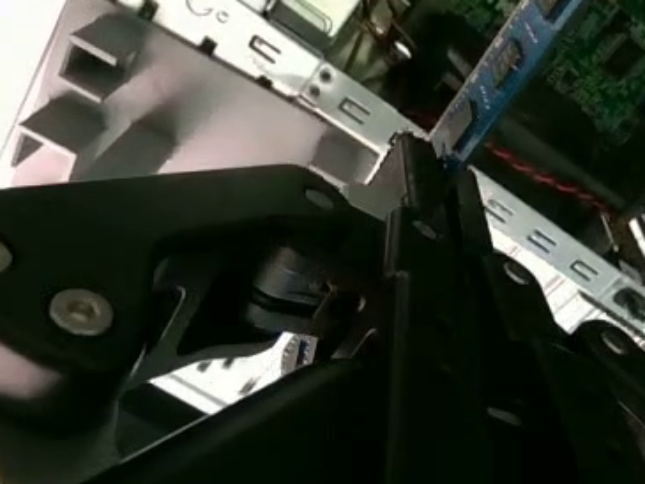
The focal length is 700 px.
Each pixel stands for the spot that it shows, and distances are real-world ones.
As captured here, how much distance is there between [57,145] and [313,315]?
354 millimetres

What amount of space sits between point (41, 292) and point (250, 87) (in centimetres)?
36.8

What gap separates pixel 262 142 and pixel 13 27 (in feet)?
0.545

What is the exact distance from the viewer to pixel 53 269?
3.19 inches

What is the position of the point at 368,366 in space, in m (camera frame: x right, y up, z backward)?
(0.006, -0.016, -0.092)

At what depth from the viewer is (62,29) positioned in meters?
0.433

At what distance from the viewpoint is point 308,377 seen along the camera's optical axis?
0.086 metres

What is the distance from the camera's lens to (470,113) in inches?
6.00

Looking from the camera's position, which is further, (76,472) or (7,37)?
(7,37)

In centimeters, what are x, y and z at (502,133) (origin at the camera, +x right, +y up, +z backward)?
(6.8, 4.1, -25.8)

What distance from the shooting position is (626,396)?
0.111 m

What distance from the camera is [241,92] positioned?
434mm

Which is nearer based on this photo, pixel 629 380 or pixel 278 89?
pixel 629 380

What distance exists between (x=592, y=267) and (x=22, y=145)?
1.116 ft

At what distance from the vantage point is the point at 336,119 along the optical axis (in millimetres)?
254

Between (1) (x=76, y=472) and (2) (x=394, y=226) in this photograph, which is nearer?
(1) (x=76, y=472)

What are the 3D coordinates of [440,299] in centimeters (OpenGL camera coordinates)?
(1.7, -0.8, -10.1)

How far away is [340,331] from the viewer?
0.377ft

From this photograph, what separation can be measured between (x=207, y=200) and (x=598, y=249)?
0.218 metres

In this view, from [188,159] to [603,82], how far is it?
10.26 inches

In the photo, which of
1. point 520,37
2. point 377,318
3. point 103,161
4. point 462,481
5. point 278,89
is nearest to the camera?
point 462,481

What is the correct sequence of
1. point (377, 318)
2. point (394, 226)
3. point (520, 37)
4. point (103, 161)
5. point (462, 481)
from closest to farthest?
point (462, 481)
point (377, 318)
point (394, 226)
point (520, 37)
point (103, 161)

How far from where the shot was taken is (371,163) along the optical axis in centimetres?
44.2
